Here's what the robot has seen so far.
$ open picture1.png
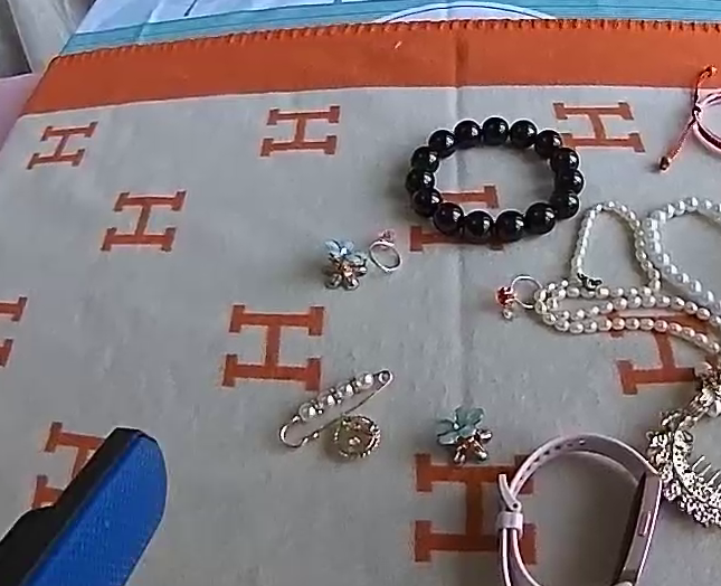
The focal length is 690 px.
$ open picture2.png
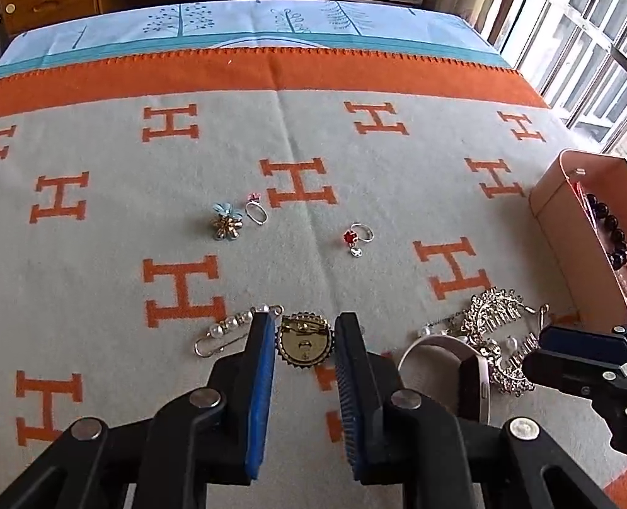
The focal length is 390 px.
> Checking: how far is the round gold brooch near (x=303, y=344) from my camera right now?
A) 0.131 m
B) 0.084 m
A) 0.131 m
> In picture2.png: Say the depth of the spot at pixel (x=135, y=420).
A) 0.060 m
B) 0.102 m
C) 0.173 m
C) 0.173 m
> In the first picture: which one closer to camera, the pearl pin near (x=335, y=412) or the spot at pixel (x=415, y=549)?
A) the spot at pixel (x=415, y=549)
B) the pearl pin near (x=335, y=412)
A) the spot at pixel (x=415, y=549)
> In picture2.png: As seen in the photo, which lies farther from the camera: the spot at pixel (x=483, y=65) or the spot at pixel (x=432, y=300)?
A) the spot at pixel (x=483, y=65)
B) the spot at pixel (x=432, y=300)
A) the spot at pixel (x=483, y=65)
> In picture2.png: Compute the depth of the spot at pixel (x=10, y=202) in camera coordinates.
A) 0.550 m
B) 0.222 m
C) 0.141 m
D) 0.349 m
B) 0.222 m
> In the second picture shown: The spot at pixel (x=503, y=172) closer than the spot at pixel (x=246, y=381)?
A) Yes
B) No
B) No
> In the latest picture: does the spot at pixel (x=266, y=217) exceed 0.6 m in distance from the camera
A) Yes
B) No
B) No
